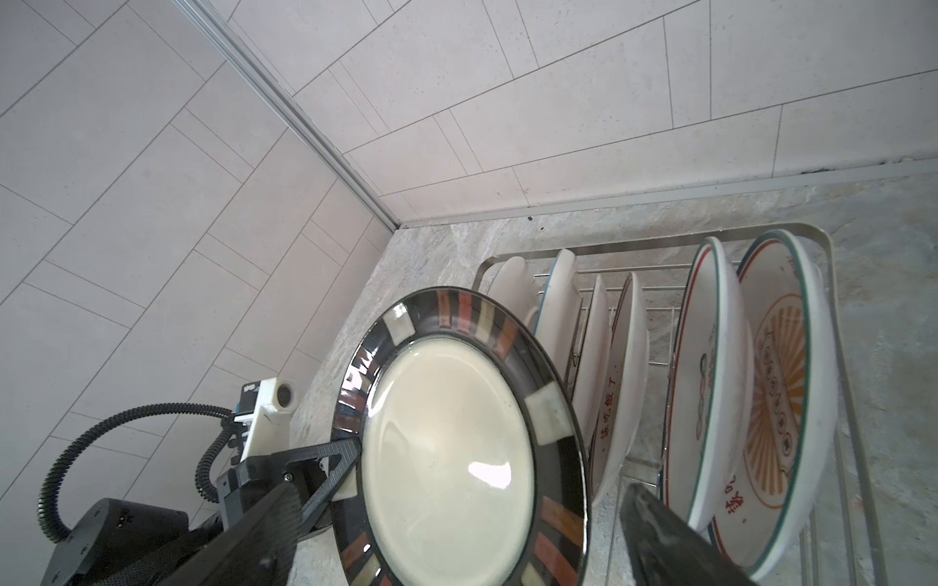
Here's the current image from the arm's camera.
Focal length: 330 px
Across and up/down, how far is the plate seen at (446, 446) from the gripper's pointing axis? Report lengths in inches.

left: 0.1 inches, down: 3.3 inches

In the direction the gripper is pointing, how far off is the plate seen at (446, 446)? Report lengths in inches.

3.9 inches

